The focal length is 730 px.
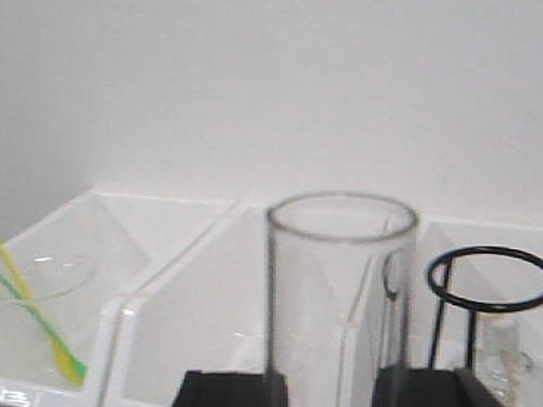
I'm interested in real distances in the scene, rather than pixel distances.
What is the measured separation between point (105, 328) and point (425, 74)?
29.1cm

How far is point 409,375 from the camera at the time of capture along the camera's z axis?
104 millimetres

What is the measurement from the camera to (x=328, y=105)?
582 millimetres

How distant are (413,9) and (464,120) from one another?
3.51 inches

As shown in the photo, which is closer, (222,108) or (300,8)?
(300,8)

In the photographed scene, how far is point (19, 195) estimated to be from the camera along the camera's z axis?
29.63 inches

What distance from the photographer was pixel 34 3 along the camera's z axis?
65.3cm

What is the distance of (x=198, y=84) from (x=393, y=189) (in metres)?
0.185

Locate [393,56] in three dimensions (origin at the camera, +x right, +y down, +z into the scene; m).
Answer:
(0.091, -0.110, 0.545)

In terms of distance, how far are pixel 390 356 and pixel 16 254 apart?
0.535 m

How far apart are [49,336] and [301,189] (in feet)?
0.769

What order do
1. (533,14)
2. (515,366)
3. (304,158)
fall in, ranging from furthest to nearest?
(304,158)
(533,14)
(515,366)

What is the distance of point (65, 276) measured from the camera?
0.619 metres

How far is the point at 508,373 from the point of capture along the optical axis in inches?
18.01

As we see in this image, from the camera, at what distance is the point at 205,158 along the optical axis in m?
0.647

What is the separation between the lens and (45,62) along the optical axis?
0.675 m

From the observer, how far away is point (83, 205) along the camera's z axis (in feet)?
2.229

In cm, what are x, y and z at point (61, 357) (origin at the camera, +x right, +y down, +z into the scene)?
(-16.7, 12.3, 59.2)

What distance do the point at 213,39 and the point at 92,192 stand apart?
199mm

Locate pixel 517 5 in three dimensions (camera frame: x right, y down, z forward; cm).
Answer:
(16.8, -13.6, 49.7)

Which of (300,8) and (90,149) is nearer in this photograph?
(300,8)

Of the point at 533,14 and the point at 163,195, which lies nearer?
the point at 533,14

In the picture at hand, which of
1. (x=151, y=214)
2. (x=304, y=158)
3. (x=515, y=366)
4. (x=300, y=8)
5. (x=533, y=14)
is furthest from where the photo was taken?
(x=151, y=214)
